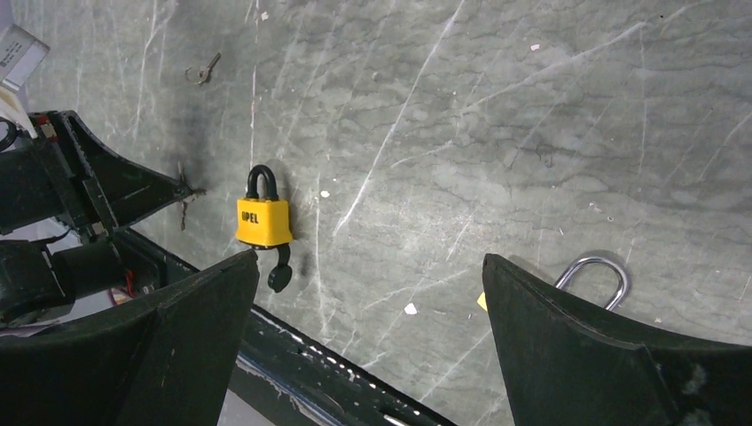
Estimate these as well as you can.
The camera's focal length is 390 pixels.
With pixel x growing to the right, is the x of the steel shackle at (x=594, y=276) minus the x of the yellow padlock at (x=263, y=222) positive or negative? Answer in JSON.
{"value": "positive"}
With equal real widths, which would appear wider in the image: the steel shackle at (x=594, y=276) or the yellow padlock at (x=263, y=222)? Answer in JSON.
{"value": "the steel shackle"}
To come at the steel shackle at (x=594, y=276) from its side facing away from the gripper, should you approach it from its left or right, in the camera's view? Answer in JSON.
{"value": "right"}
